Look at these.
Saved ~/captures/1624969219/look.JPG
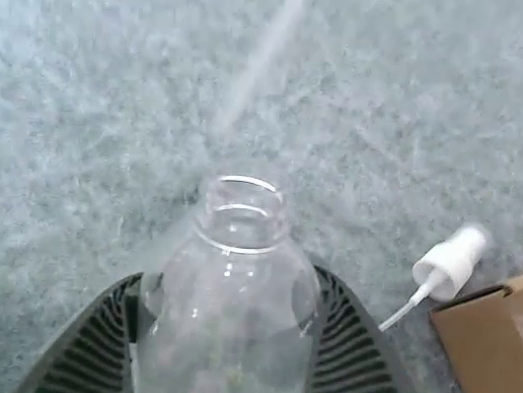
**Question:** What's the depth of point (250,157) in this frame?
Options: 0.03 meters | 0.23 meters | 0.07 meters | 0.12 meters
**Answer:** 0.23 meters

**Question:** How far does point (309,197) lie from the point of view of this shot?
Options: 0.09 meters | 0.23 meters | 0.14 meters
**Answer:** 0.23 meters

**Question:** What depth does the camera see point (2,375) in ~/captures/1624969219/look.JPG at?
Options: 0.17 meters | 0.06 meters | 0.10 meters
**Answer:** 0.17 meters

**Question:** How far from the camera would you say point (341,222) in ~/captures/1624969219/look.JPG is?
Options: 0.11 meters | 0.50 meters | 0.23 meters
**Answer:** 0.23 meters

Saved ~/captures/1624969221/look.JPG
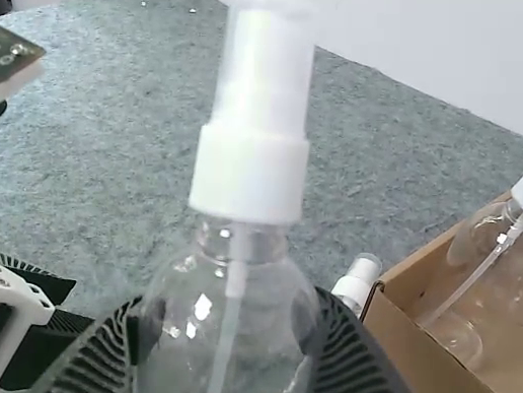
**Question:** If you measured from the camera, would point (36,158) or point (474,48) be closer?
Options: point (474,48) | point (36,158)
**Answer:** point (36,158)

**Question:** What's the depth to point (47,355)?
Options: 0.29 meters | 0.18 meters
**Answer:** 0.18 meters

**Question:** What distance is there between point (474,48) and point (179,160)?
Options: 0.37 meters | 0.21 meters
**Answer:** 0.37 meters

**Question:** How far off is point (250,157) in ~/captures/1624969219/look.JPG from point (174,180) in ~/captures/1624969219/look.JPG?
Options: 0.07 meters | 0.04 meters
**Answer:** 0.04 meters

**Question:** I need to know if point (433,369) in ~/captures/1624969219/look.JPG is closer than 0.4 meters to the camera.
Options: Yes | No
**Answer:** Yes

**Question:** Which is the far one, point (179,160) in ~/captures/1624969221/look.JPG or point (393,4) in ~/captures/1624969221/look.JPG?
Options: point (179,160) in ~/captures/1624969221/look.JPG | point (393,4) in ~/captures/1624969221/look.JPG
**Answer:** point (393,4) in ~/captures/1624969221/look.JPG

